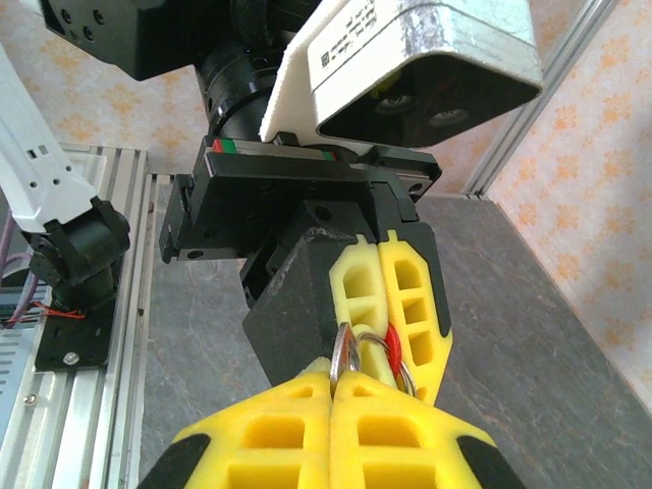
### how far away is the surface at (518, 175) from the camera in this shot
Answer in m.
Around 0.861 m.

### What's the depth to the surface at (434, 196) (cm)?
Close to 85.7 cm.

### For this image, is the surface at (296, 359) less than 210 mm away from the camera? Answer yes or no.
Yes.

